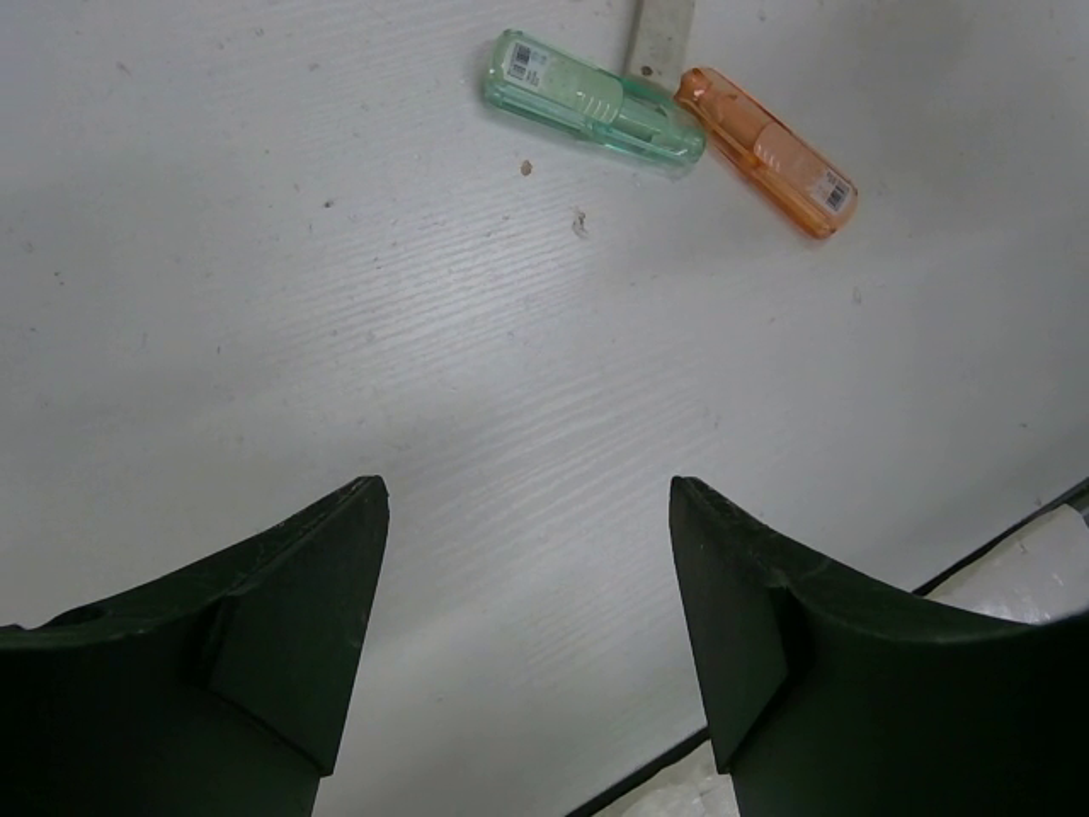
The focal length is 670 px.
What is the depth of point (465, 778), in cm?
20.8
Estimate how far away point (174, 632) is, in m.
0.07
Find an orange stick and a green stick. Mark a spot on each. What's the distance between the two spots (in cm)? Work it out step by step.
Orange stick: pixel (766, 150), depth ≈ 25.3 cm
Green stick: pixel (591, 102), depth ≈ 23.5 cm
Offset in the image plane ≈ 6.9 cm
Depth offset = 25.3 − 23.5 = 1.8 cm
Total distance = √(offset in the image plane² + depth offset²) = √(6.9² + 1.8²) = 7.1 cm
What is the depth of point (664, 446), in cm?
24.0
